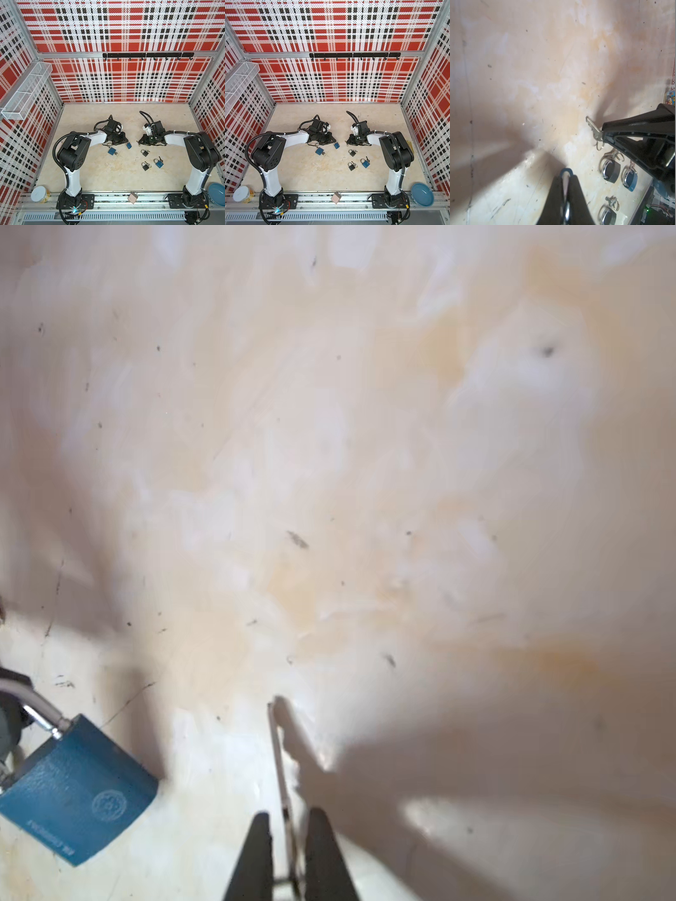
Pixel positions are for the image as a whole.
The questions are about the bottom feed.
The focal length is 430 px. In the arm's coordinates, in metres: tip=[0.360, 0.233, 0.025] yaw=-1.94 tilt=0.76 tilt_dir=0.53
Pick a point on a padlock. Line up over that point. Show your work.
Padlock: pixel (72, 795)
Going straight down, the gripper lands at: (313, 813)
Error right in the picture ≈ -0.069 m
Error up in the picture ≈ -0.005 m (as if seen from straight overhead; perspective puts the point's pixel above the landing spot)
Picture right, in the arm's axes = (cos(yaw), sin(yaw)) = (cos(-1.94), sin(-1.94)) = (-0.361, -0.933)
Picture up, in the arm's axes = (-sin(yaw), cos(yaw)) = (0.933, -0.361)
Move = error right * picture right + error up * picture up = -0.069 * (-0.361, -0.933) + (-0.005) * (0.933, -0.361) = (0.020, 0.066) m
Goal = tip + move = (0.360, 0.233) + (0.020, 0.066) = (0.380, 0.299) m
Length of the move = sqrt(0.020^2 + 0.066^2) = 0.069 m
Lined up already (within 0.02 m)? 0.069 >= 0.02, so no
